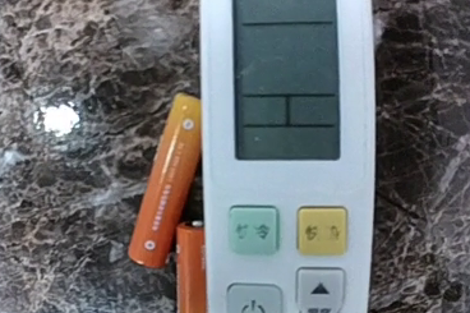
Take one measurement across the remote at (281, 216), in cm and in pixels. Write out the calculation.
True span ~ 3.5 cm
Opposite edges: (205, 217), (372, 215)
Apparent span = sqrt((372 - 205)**2 + (217 - 215)**2) = 167 px
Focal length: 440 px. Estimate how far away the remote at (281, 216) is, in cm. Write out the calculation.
Depth = focal length * true span / apparent span = 440 * 3.5 / 167 = 9.2 cm
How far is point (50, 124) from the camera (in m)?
0.116
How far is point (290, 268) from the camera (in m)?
0.090
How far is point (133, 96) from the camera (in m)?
0.111
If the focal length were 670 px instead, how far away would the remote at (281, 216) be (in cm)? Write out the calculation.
Depth = focal length * true span / apparent span = 670 * 3.5 / 167 = 14.0 cm
